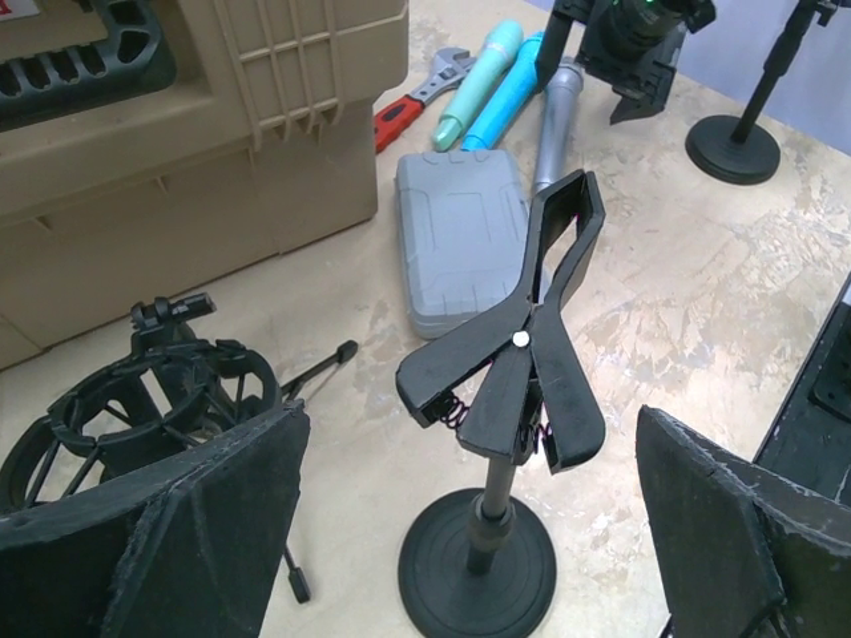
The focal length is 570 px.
the stand at (476, 572) distance from fingertips = 28 centimetres
